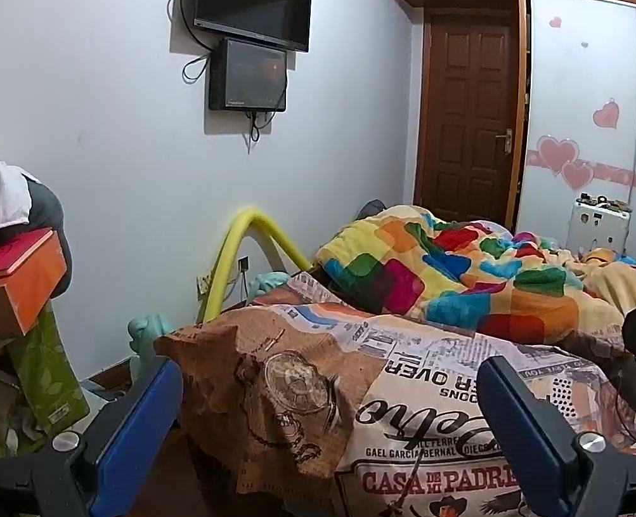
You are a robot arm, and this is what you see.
**What's the distance to the surface at (131, 103) from the camera position? [m]**
1.12

**Out of the surface at (297, 221) and the surface at (163, 132), which one is the farther away?**
surface at (297, 221)

**Can you tell how far the surface at (253, 76) is from the camera? [m]**
1.45

**Is it the surface at (356, 293) or the surface at (316, 83) that's farther from the camera?**
surface at (316, 83)

**Distance of the surface at (101, 366) from the lens? [m]**
1.22

**In three-dimensional space, how far apart are the surface at (316, 83) and the surface at (131, 103)? [m]**
1.12

